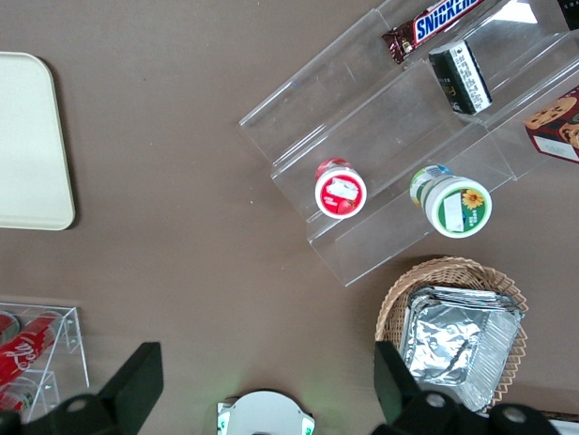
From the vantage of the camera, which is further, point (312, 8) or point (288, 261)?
point (288, 261)

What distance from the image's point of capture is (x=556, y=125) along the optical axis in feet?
1.084

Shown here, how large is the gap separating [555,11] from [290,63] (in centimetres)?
34.9

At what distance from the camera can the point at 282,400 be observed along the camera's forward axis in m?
0.677

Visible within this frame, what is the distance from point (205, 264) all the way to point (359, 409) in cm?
41.3

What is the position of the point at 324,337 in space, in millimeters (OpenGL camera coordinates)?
(62, -216, -647)

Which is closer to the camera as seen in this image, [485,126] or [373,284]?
[485,126]

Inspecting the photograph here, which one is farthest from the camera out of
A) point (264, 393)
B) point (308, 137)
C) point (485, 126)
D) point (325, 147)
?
point (264, 393)

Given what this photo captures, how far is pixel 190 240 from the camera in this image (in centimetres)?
59.8

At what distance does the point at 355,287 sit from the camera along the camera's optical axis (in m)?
0.613

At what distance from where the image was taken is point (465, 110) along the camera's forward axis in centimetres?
39.4

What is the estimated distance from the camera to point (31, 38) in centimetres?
50.8

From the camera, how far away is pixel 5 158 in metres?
0.564

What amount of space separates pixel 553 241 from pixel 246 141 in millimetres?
512

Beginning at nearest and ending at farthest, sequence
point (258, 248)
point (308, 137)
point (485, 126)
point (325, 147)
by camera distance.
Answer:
point (485, 126)
point (325, 147)
point (308, 137)
point (258, 248)

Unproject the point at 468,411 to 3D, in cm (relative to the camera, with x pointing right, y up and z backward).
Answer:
(5.1, -5.5, -10.0)

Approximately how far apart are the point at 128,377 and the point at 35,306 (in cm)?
68.5

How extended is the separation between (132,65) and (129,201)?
0.205 metres

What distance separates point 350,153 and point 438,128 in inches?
4.96

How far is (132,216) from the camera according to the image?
589mm

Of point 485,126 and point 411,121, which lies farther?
point 411,121

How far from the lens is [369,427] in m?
0.710

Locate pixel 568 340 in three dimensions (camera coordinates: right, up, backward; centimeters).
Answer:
(49.3, -21.8, -62.8)
